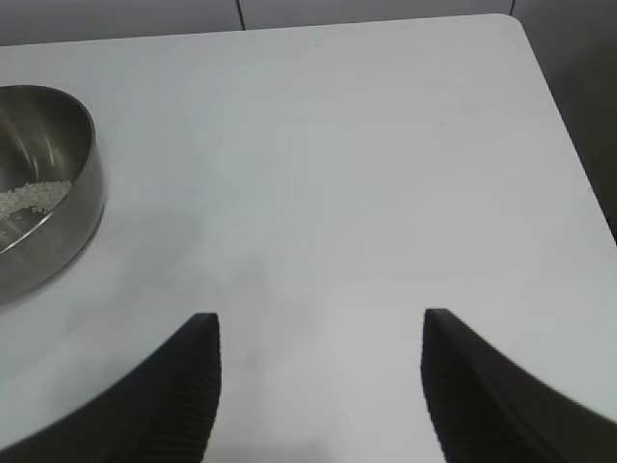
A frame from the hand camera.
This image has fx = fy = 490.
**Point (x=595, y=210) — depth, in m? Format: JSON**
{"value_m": 0.385}

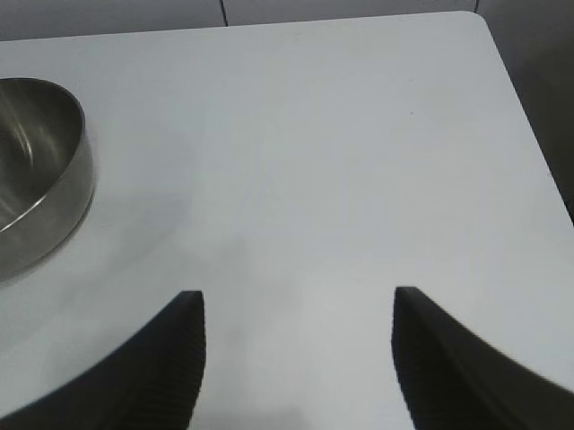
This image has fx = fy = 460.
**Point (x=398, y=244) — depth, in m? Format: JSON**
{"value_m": 0.359}

